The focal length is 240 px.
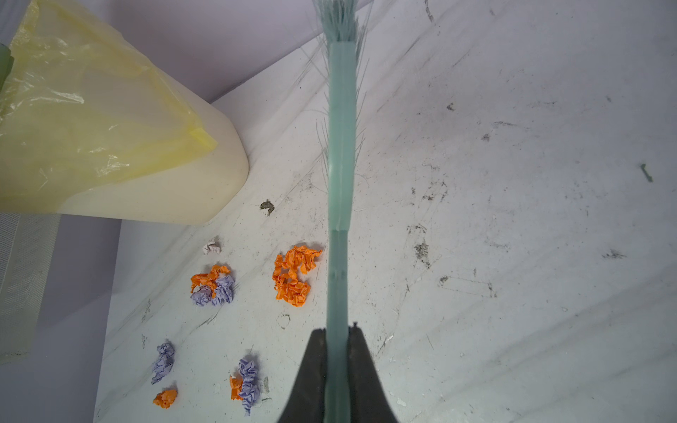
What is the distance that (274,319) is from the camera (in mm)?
353

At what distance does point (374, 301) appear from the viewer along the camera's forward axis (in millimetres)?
290

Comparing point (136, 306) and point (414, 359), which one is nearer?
point (414, 359)

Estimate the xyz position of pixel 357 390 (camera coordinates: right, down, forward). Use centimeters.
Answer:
(0.6, 4.7, 6.4)

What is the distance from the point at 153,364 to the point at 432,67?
686 millimetres

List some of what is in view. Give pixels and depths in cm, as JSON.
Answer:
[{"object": "green brush", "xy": [341, 146], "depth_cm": 8.9}]

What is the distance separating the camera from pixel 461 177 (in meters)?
0.272

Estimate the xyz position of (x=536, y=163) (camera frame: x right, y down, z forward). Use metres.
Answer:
(0.207, -0.040, 0.242)

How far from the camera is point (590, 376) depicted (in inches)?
7.73

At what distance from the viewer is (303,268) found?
1.065 ft

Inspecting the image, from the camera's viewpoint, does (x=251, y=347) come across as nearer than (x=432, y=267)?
No

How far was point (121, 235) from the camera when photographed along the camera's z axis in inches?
24.89

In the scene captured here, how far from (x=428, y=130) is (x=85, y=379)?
887 millimetres

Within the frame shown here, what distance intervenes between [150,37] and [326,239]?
0.473 metres

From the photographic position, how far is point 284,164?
1.327 ft

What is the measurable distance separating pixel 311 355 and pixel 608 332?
0.269m

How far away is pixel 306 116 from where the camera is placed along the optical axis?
40.3cm

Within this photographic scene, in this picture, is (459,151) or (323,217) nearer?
(459,151)
